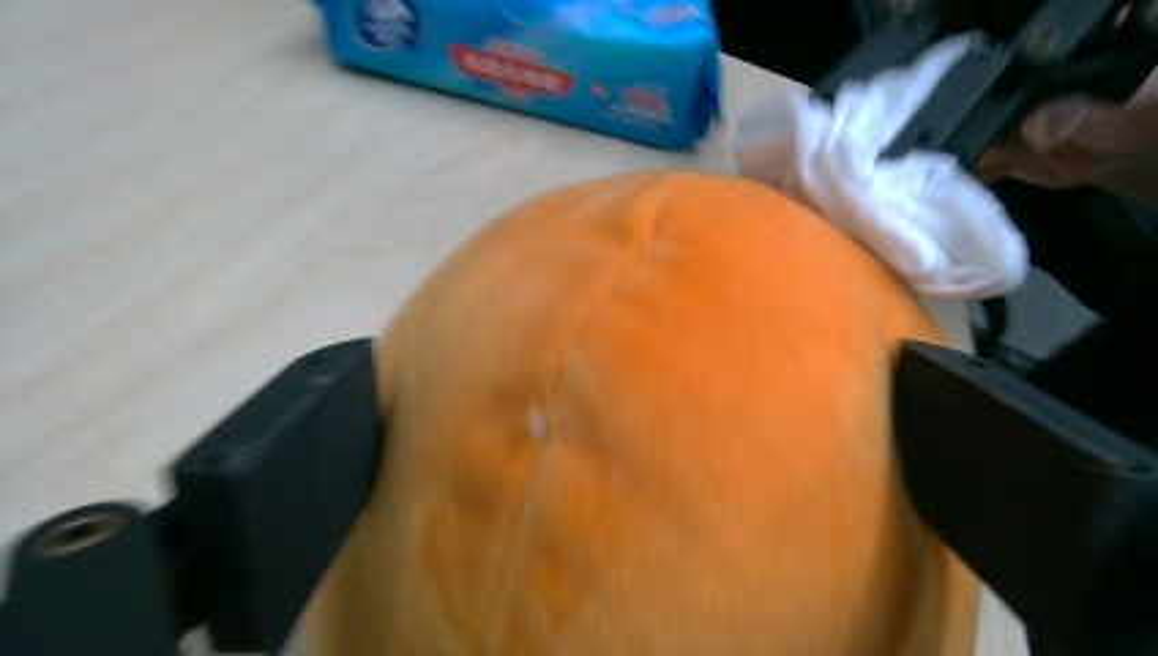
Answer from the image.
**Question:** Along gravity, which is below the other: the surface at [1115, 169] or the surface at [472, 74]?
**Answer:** The surface at [472, 74].

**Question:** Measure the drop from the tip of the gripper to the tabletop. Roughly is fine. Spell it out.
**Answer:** Seventy-four millimetres.

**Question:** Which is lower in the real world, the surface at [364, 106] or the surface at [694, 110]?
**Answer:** The surface at [364, 106].

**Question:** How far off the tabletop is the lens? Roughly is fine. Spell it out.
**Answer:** One hundred fifty-nine millimetres.

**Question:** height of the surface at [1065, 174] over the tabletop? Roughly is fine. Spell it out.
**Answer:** Seventy-eight millimetres.

